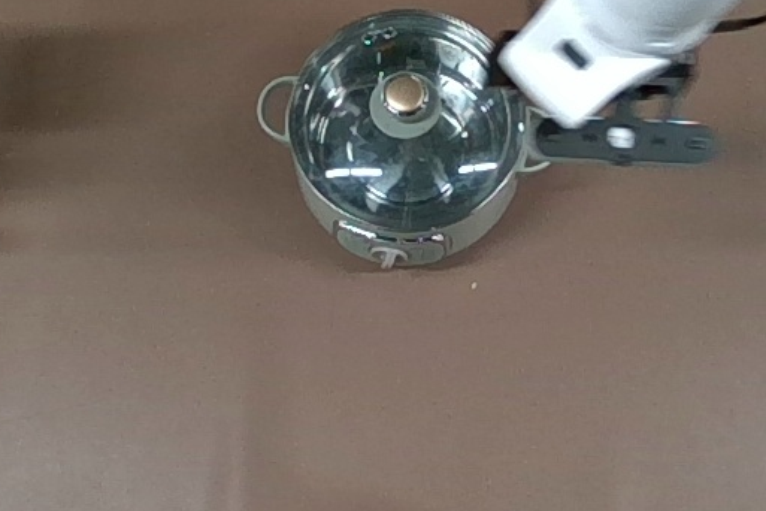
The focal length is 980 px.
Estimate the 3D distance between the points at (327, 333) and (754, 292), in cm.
46.0
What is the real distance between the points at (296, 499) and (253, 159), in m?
0.37
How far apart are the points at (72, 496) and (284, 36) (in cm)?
55.6
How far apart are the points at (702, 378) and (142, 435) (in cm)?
58.7
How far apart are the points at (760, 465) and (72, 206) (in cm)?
78.9
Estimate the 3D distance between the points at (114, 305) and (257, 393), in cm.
18.9
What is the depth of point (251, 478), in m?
1.00
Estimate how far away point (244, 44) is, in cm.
117.7
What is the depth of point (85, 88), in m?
1.17
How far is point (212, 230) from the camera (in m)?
1.11
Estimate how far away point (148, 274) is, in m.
1.09
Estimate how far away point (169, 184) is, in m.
1.12
